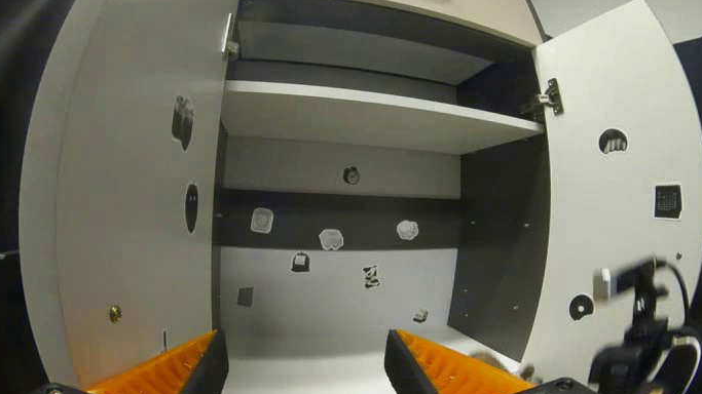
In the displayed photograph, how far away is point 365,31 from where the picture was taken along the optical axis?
431 mm

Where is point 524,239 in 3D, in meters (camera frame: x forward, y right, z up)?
(0.473, 0.281, -0.077)

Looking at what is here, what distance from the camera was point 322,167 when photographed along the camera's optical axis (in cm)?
61.4

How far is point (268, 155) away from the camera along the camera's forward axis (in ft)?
1.934

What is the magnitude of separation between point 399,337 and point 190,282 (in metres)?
0.142

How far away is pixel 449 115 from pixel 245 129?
0.323 m

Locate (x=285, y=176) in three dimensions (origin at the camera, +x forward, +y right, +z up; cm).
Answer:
(59.6, -12.1, 4.2)

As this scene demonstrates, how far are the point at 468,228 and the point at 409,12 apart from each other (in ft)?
1.546

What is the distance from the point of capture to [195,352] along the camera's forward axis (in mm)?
113

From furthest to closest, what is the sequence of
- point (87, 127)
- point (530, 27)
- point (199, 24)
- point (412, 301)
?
1. point (412, 301)
2. point (530, 27)
3. point (199, 24)
4. point (87, 127)

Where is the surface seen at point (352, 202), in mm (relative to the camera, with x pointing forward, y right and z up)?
(626, 2, -12)

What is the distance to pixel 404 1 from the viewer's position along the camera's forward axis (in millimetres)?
355

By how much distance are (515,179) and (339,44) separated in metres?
0.390

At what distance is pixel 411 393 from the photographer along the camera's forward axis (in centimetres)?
10.2

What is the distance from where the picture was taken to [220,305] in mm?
557

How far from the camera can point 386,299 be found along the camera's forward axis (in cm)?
63.9

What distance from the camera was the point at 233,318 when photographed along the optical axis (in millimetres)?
562

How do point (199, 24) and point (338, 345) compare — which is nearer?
point (199, 24)

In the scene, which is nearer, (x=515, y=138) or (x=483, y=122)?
(x=483, y=122)

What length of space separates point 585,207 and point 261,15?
1.707 feet

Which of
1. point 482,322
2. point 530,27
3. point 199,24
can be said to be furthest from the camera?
point 482,322

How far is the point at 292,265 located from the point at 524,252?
411 mm

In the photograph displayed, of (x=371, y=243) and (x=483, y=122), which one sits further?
(x=371, y=243)
